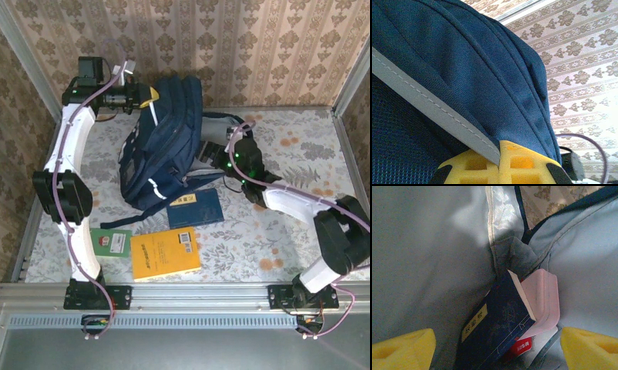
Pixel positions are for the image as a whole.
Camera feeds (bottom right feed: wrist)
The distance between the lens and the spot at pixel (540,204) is 428 millimetres.
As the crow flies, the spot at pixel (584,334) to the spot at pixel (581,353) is 11 millimetres.
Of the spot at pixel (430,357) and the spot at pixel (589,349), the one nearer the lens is the spot at pixel (589,349).
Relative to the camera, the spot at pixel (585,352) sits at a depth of 70 millimetres.
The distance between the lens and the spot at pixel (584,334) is 79 millimetres.
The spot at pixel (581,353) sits 73 millimetres from the camera.
